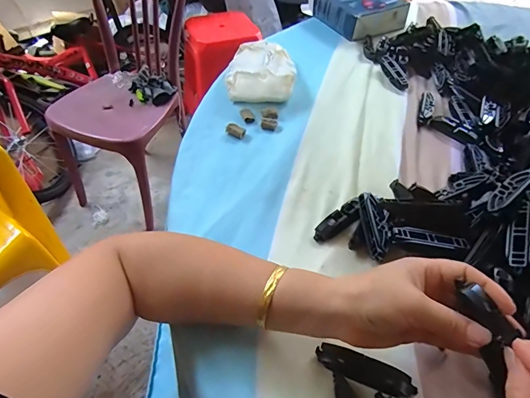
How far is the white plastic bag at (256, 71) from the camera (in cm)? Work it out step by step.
Opposite edges: (225, 74), (296, 74)
Physical size ~ 11.5 cm
Size in the image = 296 - 225 = 71 px
Focal length ~ 360 px
Distance = focal length * physical size / size in the image = 360 * 11.5 / 71 = 58.3 cm
